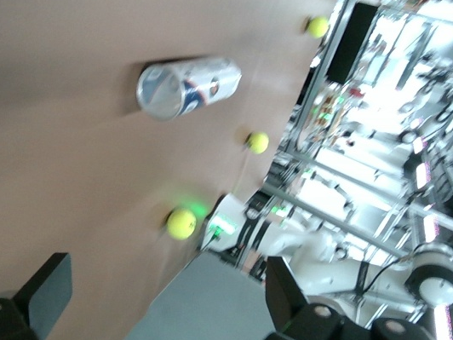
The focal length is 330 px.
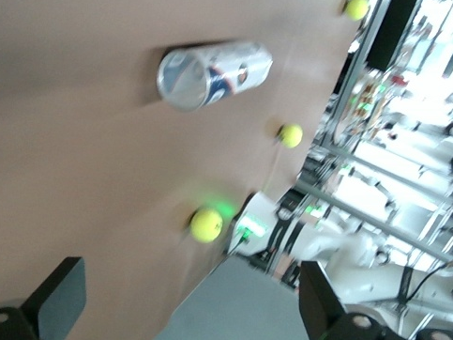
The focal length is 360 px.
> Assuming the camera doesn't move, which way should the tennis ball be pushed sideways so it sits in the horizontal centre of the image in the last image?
left
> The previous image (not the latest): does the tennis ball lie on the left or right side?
right
